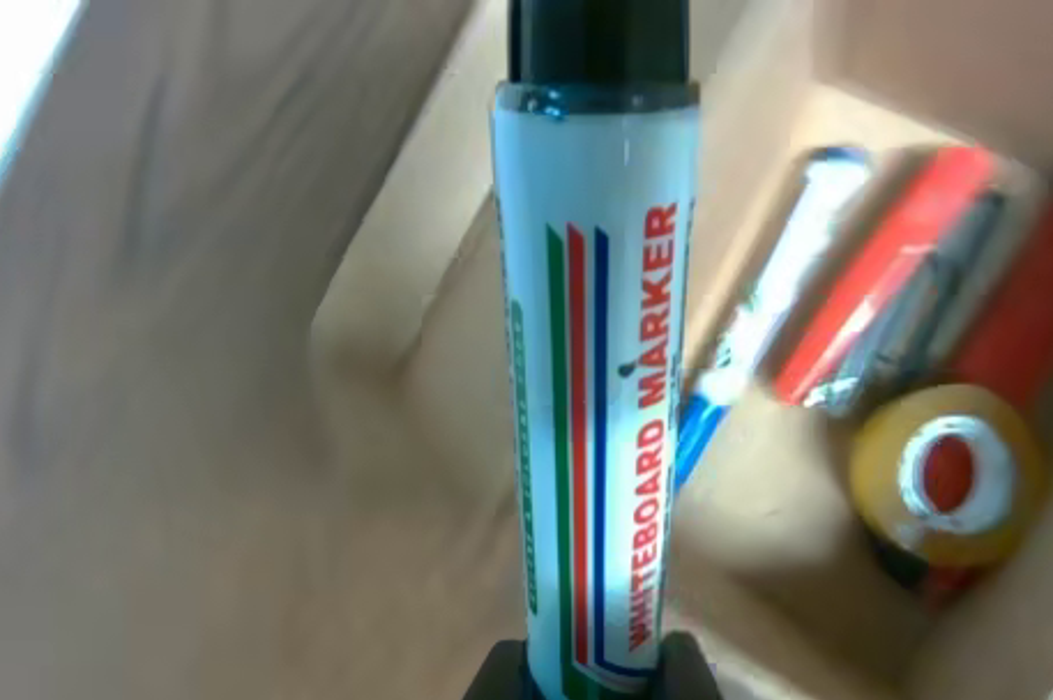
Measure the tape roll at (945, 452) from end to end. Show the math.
Real span ~ 5.6 cm
Edges: (908, 551), (987, 392)
Apparent span = sqrt((987 - 908)**2 + (551 - 392)**2) = 178 px
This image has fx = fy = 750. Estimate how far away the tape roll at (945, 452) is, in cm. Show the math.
Depth = focal length * real span / apparent span = 750 * 5.6 / 178 = 23.6 cm
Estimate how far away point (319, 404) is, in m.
0.336
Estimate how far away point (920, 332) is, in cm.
26.0
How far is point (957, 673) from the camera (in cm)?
22.5
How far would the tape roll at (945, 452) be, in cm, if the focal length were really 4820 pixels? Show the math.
Depth = focal length * real span / apparent span = 4820 * 5.6 / 178 = 151.6 cm
